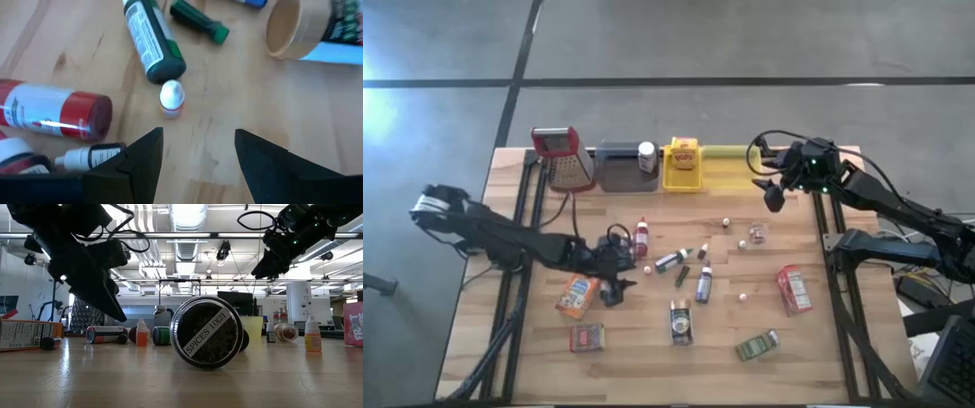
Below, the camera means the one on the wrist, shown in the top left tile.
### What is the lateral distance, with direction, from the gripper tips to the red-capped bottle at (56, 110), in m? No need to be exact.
0.09 m left

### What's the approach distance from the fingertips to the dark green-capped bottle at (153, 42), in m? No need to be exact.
0.05 m

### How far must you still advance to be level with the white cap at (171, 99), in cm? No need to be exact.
2 cm

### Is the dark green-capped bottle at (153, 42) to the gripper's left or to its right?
left

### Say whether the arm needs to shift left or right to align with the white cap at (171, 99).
left

